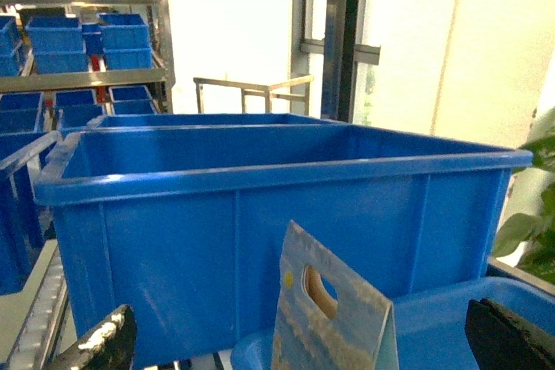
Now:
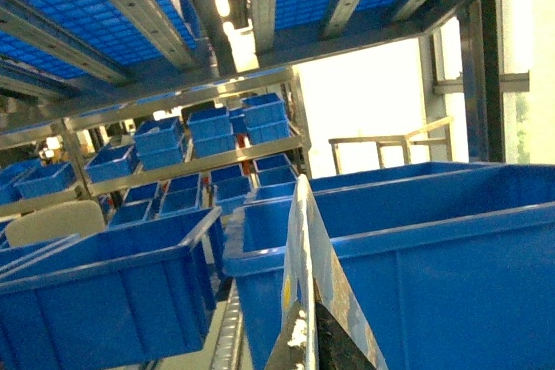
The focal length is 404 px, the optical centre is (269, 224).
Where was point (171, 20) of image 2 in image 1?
out of view
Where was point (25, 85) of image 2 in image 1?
out of view
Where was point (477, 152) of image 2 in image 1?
[328, 111]
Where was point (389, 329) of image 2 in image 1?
[223, 269]
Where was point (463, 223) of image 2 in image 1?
[303, 168]
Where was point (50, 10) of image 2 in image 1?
out of view
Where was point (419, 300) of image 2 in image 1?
[255, 242]
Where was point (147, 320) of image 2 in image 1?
out of view
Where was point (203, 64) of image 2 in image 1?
out of view
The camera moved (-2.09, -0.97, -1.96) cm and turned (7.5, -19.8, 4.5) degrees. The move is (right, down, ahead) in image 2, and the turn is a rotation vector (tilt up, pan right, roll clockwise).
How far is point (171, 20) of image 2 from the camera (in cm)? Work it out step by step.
Match in image 1: out of view, so can't triangulate
Depth ≈ 63.2 cm
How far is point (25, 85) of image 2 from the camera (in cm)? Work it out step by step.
Match in image 1: out of view, so can't triangulate
Depth ≈ 73.5 cm
